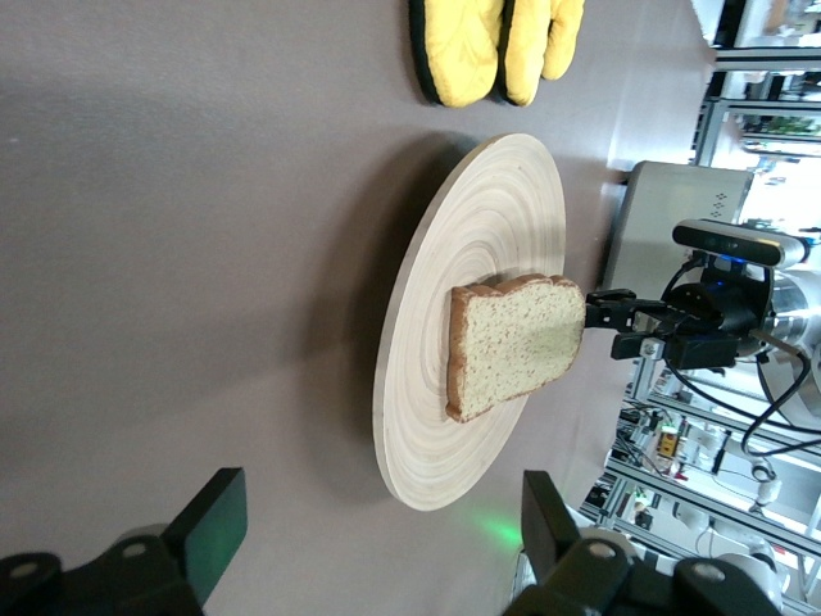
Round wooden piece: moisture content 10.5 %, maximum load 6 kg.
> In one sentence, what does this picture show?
A robot gripper holds a slice of bread over a round, pale wooden plate, with part of a yellow and black padded item nearby and lab equipment in the background.
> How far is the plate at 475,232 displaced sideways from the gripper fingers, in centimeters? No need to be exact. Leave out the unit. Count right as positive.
6
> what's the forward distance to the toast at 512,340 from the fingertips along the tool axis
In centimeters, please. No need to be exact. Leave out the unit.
28
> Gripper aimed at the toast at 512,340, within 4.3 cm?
No.
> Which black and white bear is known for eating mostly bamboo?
The giant panda eats mostly bamboo.
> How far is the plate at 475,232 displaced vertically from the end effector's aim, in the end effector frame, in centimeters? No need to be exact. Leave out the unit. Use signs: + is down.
-11
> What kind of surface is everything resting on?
It is a plain, smooth grey tabletop.
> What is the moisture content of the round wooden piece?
Its moisture content is 10.5 %.
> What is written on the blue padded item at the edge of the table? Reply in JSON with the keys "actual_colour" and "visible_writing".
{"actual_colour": "yellow and black, not blue", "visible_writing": null}
